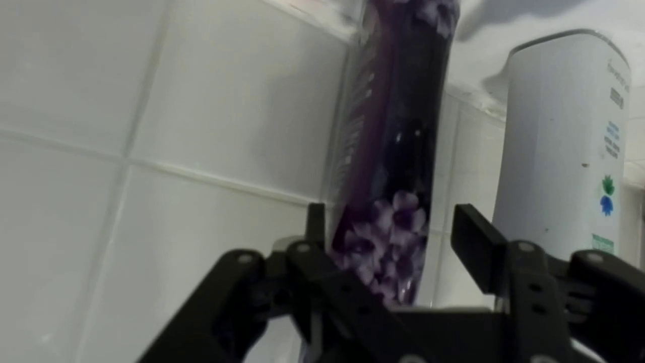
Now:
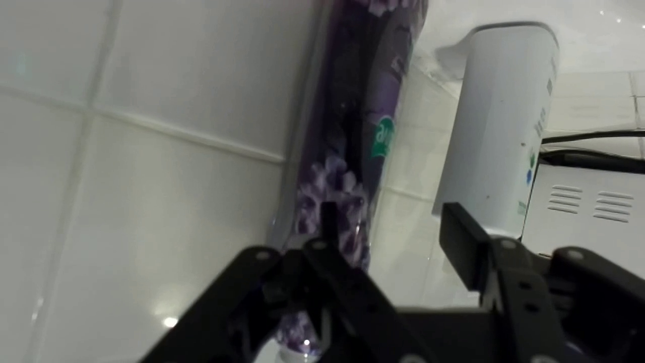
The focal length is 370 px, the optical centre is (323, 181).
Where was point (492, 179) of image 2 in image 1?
[550, 208]
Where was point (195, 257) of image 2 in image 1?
hidden
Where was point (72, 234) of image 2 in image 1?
[111, 268]
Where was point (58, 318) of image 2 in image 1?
[96, 347]
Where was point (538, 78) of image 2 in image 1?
[593, 88]
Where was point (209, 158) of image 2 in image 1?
[238, 200]
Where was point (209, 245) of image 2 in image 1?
hidden
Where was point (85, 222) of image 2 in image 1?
[123, 258]
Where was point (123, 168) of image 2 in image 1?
[157, 210]
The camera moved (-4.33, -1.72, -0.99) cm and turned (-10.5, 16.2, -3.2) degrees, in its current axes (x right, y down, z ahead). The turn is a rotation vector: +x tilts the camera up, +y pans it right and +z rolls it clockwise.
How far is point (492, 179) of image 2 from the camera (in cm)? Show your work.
Match in image 1: (550, 208)
Lens distortion: small
Corrected for the turn = (550, 208) rotated by (10.5, -16.2, 3.2) degrees = (425, 149)
Parallax in x = 425 - 492 = -67 px
Pixels from centre = 425 - 323 = 102 px
Depth = (focal length × move right - pixels from centre × move ahead) / parallax = (370 × (-4.33) - 102 × (-0.99)) / (-67) = (-1602.1 - (-100.98)) / (-67) = -1501.12 / (-67) = 22.4 cm
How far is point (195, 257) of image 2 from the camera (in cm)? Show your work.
Match in image 1: hidden, so can't triangulate
Estimated depth ≈ 19.7 cm
